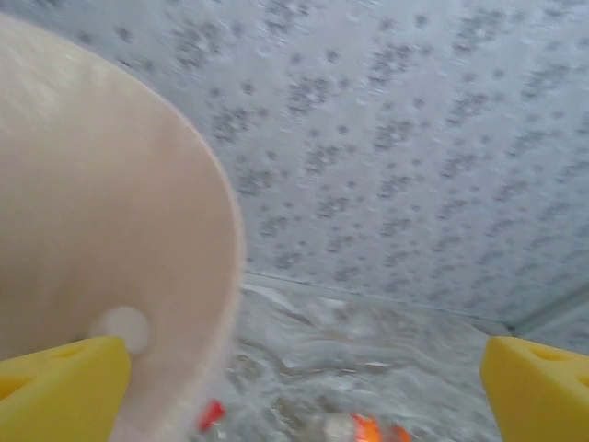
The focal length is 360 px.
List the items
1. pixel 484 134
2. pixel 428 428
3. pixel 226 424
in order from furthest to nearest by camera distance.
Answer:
pixel 428 428 → pixel 484 134 → pixel 226 424

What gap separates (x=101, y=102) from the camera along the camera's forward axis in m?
0.229

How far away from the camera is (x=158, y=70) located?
0.335 m

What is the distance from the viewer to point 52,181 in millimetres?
254

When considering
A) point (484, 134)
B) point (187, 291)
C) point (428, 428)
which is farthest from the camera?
point (428, 428)

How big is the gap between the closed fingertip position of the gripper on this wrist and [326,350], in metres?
0.481

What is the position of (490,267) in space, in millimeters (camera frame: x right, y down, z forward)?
(363, 87, 678)

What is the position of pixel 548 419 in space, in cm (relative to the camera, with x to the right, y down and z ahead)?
(4.8, 3.8, 6.9)

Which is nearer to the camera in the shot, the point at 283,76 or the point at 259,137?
the point at 283,76

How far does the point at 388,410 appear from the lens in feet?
1.737

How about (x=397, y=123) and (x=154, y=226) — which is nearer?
(x=154, y=226)

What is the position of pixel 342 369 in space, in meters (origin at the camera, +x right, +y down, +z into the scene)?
(0.065, 0.221, 0.537)

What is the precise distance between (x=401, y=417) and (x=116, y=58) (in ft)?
1.906

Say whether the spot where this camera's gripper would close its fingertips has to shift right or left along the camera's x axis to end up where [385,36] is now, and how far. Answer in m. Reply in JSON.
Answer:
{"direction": "right", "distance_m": 0.080}

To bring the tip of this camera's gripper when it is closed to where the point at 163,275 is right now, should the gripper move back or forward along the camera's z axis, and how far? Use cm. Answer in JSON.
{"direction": "forward", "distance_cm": 15.7}

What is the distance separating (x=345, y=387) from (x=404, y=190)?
0.293 meters

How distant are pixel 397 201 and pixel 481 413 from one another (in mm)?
419

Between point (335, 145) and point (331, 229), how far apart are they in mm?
150

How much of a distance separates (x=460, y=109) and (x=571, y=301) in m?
0.646

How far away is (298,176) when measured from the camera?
0.453 metres

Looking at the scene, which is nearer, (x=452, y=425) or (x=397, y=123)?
(x=397, y=123)

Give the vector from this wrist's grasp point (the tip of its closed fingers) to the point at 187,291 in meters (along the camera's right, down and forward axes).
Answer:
(-0.071, 0.009, 0.132)

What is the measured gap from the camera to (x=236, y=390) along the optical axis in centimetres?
43.9

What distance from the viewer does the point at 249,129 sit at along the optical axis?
0.394 m

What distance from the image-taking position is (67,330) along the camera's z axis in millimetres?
295

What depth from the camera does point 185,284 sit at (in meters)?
0.229

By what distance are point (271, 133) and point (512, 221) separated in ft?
1.402
